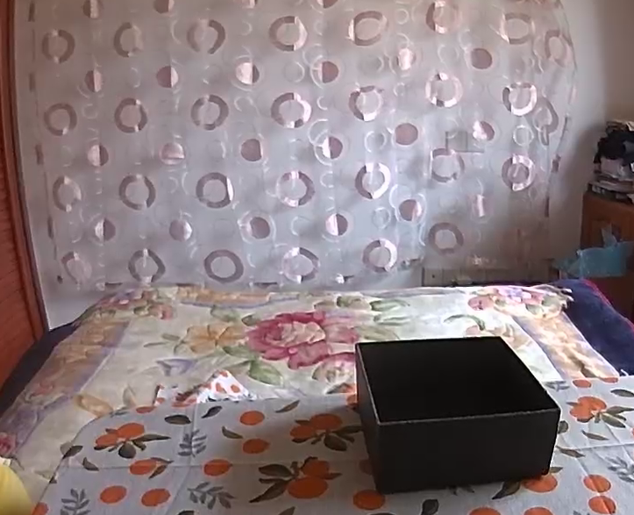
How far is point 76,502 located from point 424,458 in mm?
253

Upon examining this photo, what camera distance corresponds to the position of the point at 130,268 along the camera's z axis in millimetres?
2233

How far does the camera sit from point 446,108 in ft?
7.044

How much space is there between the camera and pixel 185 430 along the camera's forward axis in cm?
42.4

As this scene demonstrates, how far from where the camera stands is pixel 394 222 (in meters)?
2.259

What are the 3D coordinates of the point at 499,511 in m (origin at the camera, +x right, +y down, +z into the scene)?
(0.119, 0.161, 0.308)

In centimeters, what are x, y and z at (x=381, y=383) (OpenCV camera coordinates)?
(5.4, 10.4, 43.4)

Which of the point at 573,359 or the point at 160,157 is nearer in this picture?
the point at 573,359

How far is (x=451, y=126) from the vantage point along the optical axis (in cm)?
216.4

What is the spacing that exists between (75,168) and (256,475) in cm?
207.9

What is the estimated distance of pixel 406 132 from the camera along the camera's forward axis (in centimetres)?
217.2

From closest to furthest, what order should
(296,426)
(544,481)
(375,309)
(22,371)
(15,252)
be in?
(544,481) < (296,426) < (22,371) < (15,252) < (375,309)

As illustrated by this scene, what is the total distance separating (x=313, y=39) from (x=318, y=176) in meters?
0.577

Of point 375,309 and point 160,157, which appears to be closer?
point 375,309

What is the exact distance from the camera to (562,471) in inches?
13.41

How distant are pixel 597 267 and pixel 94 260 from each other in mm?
2043

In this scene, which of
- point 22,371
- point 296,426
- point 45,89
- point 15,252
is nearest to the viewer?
point 296,426

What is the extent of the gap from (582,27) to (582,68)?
0.202 meters

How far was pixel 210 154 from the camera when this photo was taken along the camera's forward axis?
2149mm

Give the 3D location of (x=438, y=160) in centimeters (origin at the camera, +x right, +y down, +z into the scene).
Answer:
(49.6, -42.0, 220.3)

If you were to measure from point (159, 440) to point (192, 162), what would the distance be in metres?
1.863

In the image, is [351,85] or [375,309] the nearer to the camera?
[375,309]

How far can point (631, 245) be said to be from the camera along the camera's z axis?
1.877 metres
